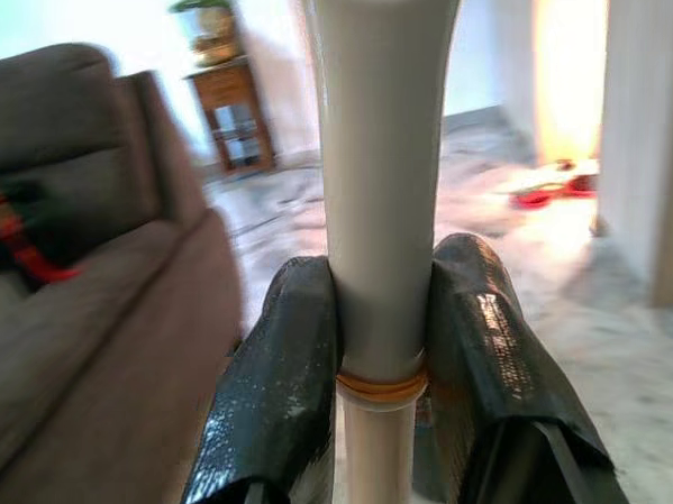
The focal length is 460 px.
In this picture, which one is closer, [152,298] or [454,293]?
[454,293]

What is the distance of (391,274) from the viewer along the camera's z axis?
0.082 meters

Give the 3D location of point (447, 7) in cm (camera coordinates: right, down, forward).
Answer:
(1.6, -3.5, 6.4)

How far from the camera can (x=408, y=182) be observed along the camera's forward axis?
7.5 cm

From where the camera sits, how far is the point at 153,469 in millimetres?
909

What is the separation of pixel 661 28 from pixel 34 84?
48.36 inches

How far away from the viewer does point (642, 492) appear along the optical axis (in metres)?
0.793

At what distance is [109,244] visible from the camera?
0.925m

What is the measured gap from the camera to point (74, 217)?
0.910 metres

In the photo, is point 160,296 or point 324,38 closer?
point 324,38

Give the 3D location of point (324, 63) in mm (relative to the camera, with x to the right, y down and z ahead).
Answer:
(-2, -28, 68)

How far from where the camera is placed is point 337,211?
0.261 feet

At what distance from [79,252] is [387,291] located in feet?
3.240

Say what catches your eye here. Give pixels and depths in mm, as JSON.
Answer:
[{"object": "cream broom handle", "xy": [378, 204], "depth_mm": 76}]

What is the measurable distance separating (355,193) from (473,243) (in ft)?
0.133

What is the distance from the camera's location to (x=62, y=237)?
86.3 centimetres
